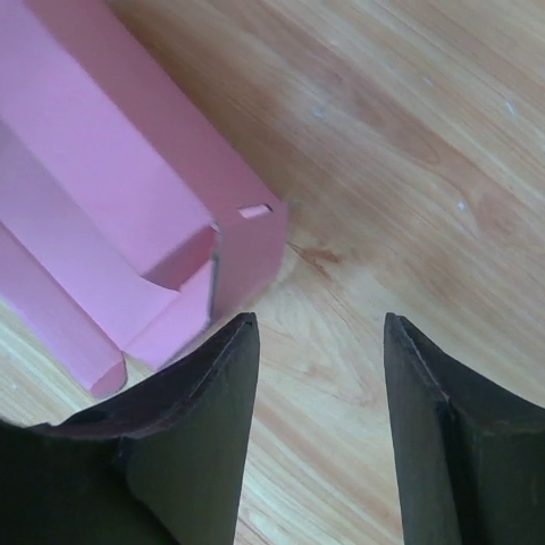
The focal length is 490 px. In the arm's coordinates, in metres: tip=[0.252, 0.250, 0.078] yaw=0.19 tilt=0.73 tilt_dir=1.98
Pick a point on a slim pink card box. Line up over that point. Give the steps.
Slim pink card box: at (92, 195)
Where the gripper would land: (337, 286)
Gap right in the image ≈ -0.044 m
Gap up in the image ≈ 0.041 m
Image right, in the arm's axes = (cos(yaw), sin(yaw)) = (cos(0.19), sin(0.19)) = (0.982, 0.189)
Image up, in the arm's axes = (-sin(yaw), cos(yaw)) = (-0.189, 0.982)
Move = gap right · image right + gap up · image up = -0.044 · (0.982, 0.189) + 0.041 · (-0.189, 0.982) = (-0.051, 0.032) m
Goal = tip + move = (0.252, 0.250) + (-0.051, 0.032) = (0.201, 0.282) m
Distance to move = √((-0.051)² + 0.032²) = 0.060 m
Lined up before moving (within 0.02 m)? 0.060 ≥ 0.02, so no
